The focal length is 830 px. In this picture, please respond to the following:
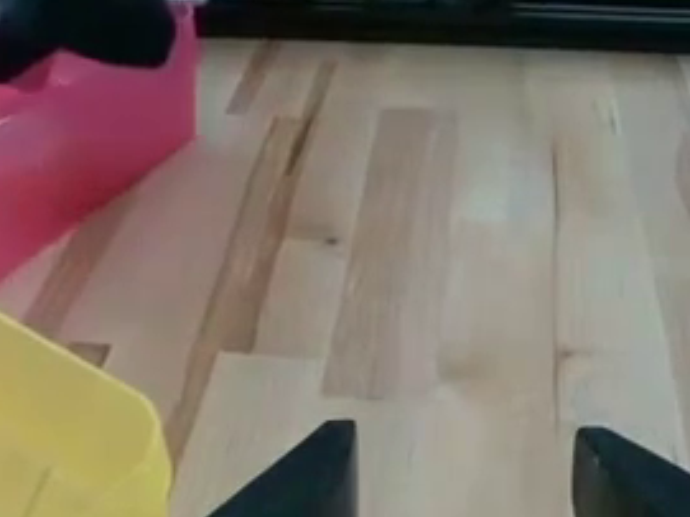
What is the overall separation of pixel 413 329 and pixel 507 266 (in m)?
0.058

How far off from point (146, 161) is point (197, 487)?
201 millimetres

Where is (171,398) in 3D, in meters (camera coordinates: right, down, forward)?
(-0.065, 0.053, 0.312)

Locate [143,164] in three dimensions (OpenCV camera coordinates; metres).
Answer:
(-0.101, -0.047, 0.429)

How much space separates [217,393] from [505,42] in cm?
32.2

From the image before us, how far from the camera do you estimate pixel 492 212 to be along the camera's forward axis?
0.393 m

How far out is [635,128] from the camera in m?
0.447

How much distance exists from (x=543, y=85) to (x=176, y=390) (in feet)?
0.959

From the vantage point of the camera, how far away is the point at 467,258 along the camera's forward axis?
1.208 ft

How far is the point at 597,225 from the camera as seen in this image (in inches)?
15.05

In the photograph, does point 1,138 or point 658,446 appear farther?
point 1,138

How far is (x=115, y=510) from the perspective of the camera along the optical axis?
0.208 metres

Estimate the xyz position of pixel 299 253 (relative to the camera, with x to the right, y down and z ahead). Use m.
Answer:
(-0.020, -0.002, 0.377)

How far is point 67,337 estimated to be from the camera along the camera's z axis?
34.0 cm

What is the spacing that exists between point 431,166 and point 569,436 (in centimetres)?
18.0

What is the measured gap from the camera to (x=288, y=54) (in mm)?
530

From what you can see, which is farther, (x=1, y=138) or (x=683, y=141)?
(x=683, y=141)

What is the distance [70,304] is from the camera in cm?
35.6

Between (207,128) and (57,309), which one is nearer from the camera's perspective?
(57,309)

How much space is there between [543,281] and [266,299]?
12.0 centimetres

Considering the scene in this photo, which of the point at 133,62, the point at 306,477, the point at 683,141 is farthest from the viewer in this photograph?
the point at 683,141

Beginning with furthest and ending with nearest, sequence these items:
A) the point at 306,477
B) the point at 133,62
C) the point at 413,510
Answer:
the point at 133,62, the point at 413,510, the point at 306,477

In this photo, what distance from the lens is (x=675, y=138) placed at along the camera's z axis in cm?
43.7
